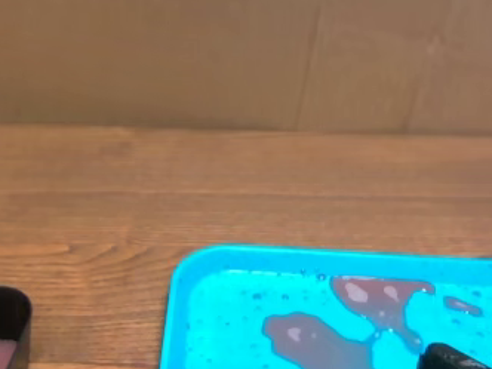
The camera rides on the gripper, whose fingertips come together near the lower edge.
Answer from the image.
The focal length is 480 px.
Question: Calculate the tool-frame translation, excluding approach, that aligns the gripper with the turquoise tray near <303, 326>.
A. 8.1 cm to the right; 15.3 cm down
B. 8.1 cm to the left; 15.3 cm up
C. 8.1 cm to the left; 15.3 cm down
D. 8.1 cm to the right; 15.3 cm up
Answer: A

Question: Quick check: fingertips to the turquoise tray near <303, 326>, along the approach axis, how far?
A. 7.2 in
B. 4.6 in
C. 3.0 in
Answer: A

